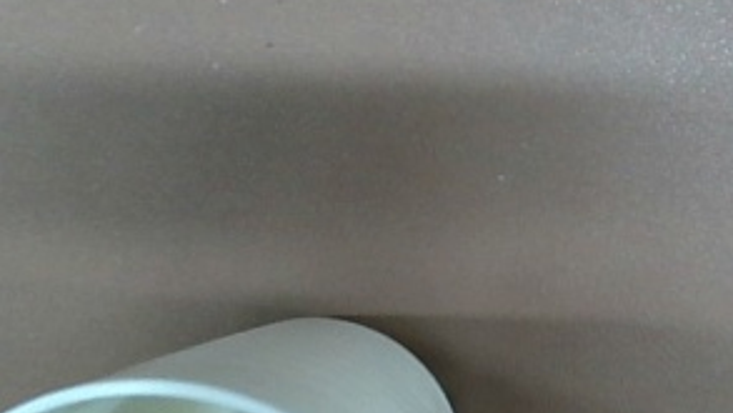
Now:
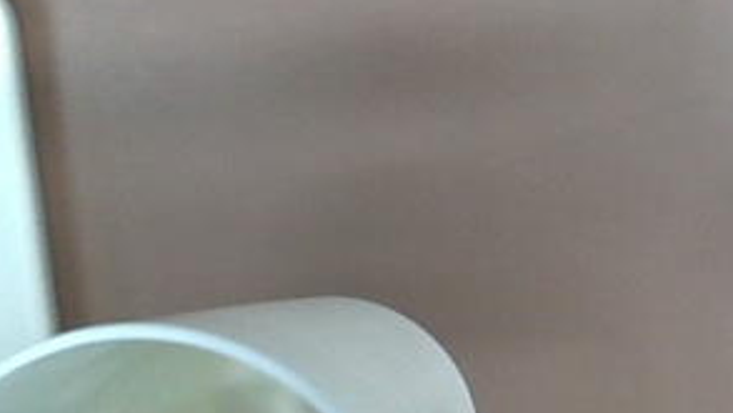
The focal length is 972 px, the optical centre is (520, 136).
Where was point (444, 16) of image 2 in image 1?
out of view
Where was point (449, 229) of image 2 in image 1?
out of view
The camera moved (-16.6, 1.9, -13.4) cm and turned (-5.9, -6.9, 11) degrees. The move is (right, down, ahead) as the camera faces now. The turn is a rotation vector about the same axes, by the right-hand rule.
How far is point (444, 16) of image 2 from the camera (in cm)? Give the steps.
Same point in image 1: out of view, so can't triangulate
Depth by eye ~ 34.8 cm
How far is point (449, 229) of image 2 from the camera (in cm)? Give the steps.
Same point in image 1: out of view, so can't triangulate
Depth by eye ~ 36.0 cm
